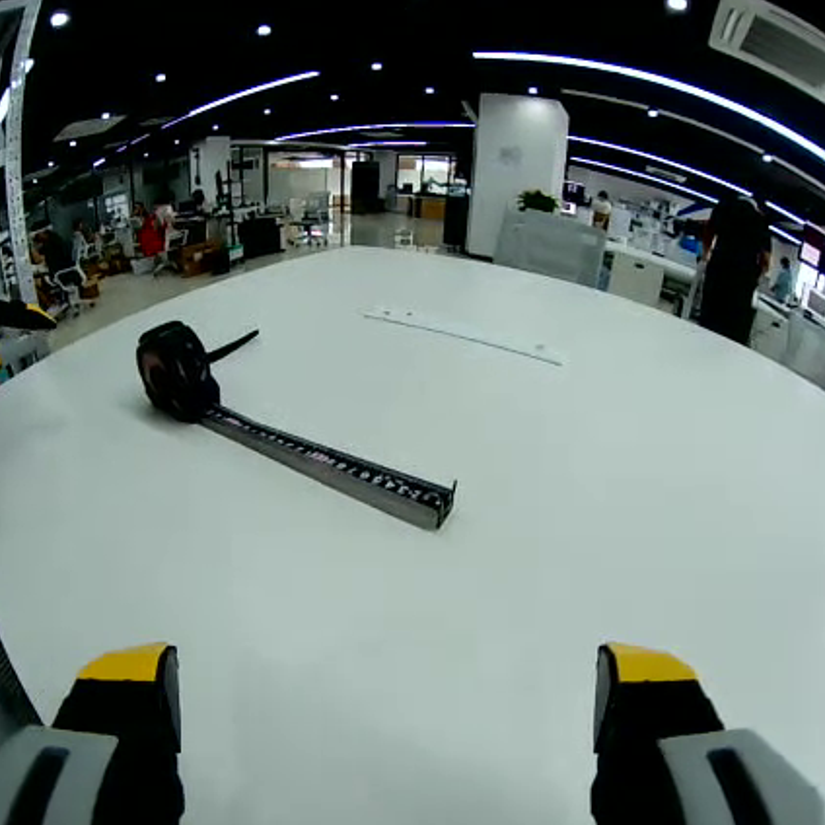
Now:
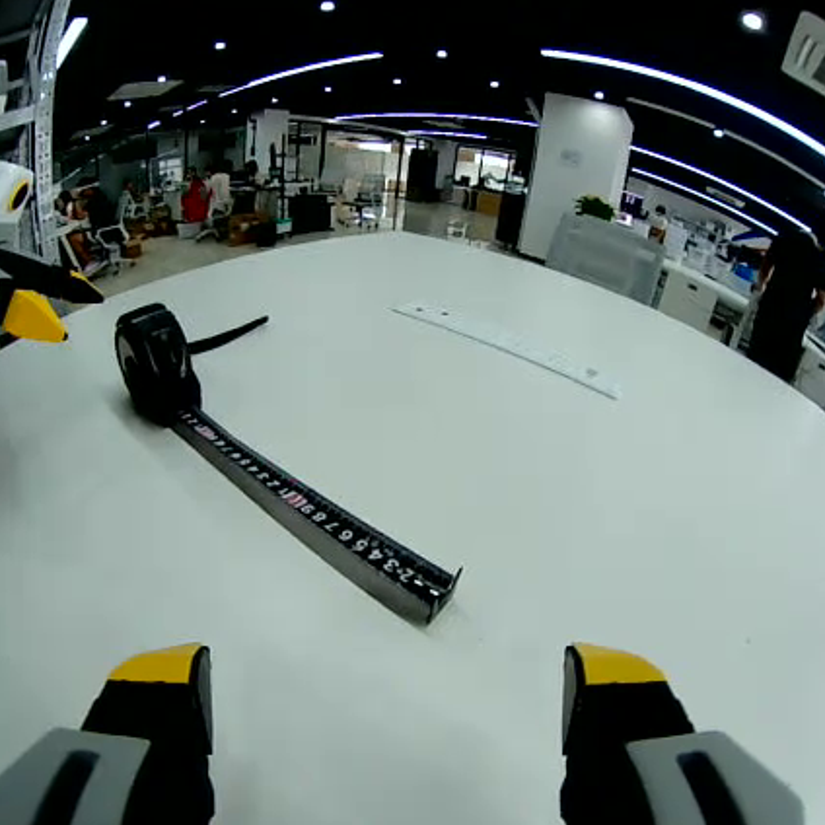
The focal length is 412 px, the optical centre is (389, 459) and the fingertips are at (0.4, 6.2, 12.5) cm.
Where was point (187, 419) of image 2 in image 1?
[212, 414]
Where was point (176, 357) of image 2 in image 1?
[199, 362]
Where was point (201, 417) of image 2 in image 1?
[224, 411]
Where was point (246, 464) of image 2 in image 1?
[274, 439]
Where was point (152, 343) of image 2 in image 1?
[180, 352]
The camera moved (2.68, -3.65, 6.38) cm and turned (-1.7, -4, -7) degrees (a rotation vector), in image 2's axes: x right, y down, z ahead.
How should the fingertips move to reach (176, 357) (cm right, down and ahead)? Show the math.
In image 1: (199, 362)
Lens distortion: too large to triangulate
Depth ≈ 27.1 cm
Right of the camera ≈ -15.9 cm
Down from the camera ≈ -7.7 cm
From the fingertips = (right, down, depth) − fingertips = (-15.9, -7.7, 27.1) − (0.4, 6.2, 12.5) = (-16.3, -13.9, 14.6) cm
If I closed now, would that point be between the fingertips? no
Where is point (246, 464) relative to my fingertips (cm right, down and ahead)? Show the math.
In image 1: (274, 439)
Lens distortion: small
With the camera's turn undone = (274, 439) rotated by (1.7, 4, 7) degrees = (308, 415)
Parallax in x = 308 − 246 = 62 px
Pixels from centre = 308 − 389 = -81 px
Depth = (focal length × move right − pixels from centre × move ahead) / parallax = (412 × 2.68 − (-81) × 6.38) / 62 = (1104.16 − (-516.78)) / 62 = 1620.94 / 62 = 26.1 cm
Right of the camera ≈ -9.5 cm
Down from the camera ≈ 0.3 cm
From the fingertips = (right, down, depth) − fingertips = (-9.5, 0.3, 26.1) − (0.4, 6.2, 12.5) = (-9.9, -5.9, 13.6) cm
If I closed now, would that point be between the fingertips? no
